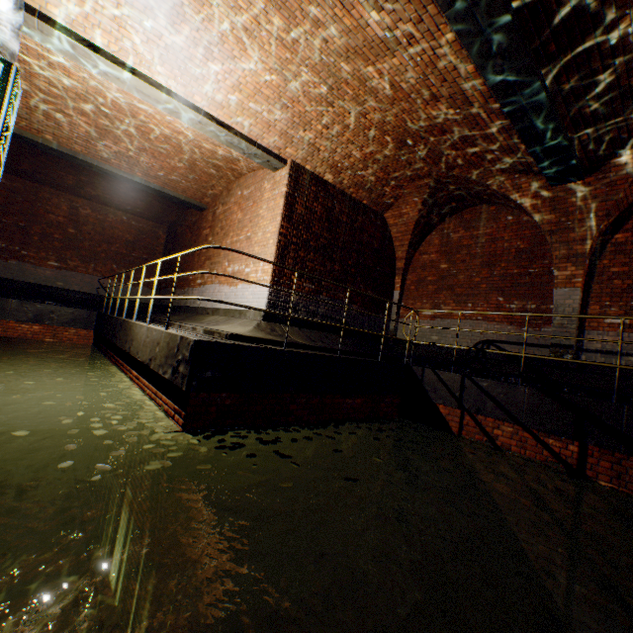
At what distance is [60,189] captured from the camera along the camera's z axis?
12461 millimetres

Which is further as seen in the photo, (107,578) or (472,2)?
(107,578)

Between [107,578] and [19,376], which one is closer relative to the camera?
[107,578]

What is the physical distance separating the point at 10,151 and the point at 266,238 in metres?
9.85

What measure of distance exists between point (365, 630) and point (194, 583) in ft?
11.4

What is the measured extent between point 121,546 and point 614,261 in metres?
10.8

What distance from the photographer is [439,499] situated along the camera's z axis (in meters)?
6.40

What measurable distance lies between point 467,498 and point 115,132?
11806 mm

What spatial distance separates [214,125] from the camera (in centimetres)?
657

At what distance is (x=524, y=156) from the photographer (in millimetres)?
6309

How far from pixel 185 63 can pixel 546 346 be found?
30.7 ft

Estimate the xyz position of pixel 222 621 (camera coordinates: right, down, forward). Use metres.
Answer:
(-1.37, 4.42, 4.58)

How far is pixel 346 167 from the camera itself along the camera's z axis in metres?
7.95

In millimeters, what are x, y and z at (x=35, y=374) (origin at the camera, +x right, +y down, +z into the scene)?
(-9481, 1950, 10664)

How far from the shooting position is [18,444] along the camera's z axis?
1016 centimetres

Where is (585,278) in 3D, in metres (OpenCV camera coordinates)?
(5.97, -0.85, 7.04)

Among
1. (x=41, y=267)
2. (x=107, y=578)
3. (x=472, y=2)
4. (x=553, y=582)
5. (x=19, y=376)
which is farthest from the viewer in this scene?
(x=41, y=267)

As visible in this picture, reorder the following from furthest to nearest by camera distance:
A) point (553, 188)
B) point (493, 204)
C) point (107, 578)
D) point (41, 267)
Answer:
point (41, 267), point (493, 204), point (553, 188), point (107, 578)

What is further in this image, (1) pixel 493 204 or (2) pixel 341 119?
(1) pixel 493 204

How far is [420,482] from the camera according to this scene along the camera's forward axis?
675 cm

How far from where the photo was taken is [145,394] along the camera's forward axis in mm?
5582

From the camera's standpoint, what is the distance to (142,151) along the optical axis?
8961 mm

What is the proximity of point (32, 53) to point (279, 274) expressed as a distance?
6.16 m
